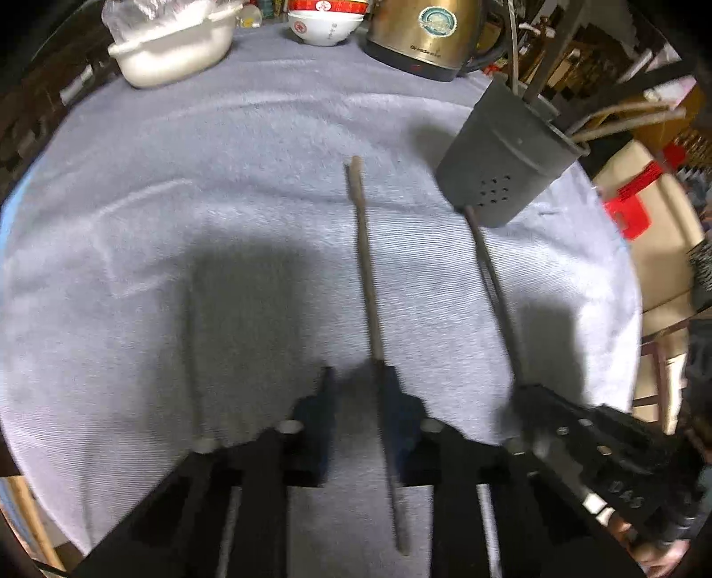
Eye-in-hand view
What's the depth to point (123, 260)? That's 12.0cm.
Can you see the dark grey perforated utensil holder? yes
Which object has the greater depth, point (482, 450) or point (368, 225)? It's point (368, 225).
